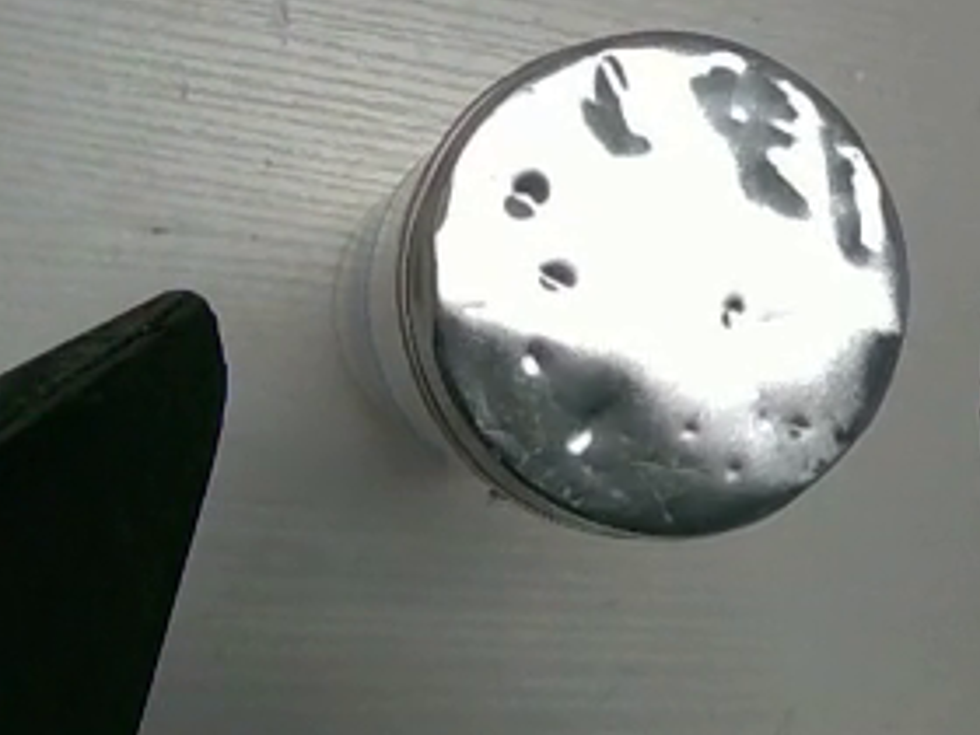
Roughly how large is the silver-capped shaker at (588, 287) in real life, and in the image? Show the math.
Real size ≈ 5.7 cm
Edges: (397, 287), (904, 287)
Size in the image = 904 − 397 = 507 px
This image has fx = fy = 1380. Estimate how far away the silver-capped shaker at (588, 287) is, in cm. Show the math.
Distance from the camera = focal length × real size ÷ size in the image = 1380 × 5.7 ÷ 507 = 15.5 cm
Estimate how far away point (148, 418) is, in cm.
12.8
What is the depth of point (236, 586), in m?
0.274
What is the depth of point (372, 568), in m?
0.282
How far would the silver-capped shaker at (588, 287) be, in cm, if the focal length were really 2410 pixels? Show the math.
Distance from the camera = focal length × real size ÷ size in the image = 2410 × 5.7 ÷ 507 = 27.1 cm
